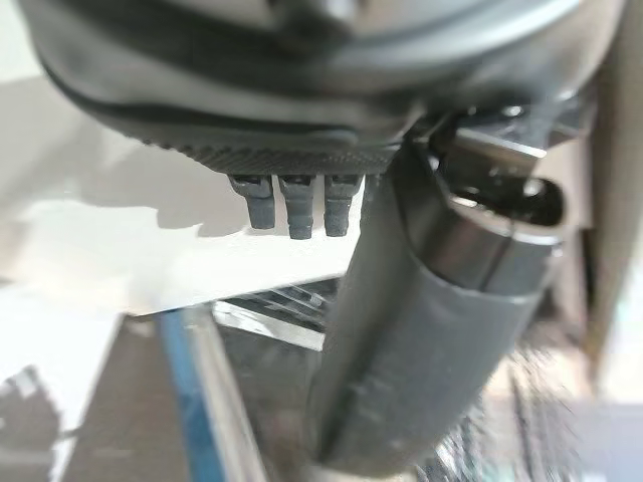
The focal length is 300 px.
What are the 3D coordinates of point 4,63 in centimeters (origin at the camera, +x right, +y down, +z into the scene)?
(-14.6, -8.4, 13.1)

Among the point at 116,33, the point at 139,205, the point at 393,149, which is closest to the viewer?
the point at 116,33

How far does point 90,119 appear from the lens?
6.25 inches

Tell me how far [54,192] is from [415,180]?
0.771 ft

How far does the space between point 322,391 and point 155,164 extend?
0.525 ft

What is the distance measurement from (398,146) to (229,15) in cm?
4.1

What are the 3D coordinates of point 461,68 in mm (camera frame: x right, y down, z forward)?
(19, -28, 46)

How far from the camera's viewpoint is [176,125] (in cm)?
6.3

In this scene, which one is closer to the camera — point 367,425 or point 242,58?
point 242,58

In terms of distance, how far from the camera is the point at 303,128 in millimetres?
62

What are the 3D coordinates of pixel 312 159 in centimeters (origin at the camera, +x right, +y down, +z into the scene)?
(-0.6, -2.5, 7.9)

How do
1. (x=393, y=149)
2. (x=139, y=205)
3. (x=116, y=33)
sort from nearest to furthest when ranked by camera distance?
(x=116, y=33) < (x=393, y=149) < (x=139, y=205)

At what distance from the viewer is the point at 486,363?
61 millimetres

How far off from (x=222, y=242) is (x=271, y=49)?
205 millimetres

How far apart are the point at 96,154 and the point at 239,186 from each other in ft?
0.346

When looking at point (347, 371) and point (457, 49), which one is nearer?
point (457, 49)

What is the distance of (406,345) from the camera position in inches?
2.44

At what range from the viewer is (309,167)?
3.41 inches

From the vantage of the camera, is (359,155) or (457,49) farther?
(359,155)

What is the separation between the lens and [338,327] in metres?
0.082

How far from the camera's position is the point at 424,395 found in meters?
0.071

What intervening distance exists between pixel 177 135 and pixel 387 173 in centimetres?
4.6

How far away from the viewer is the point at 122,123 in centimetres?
6.1
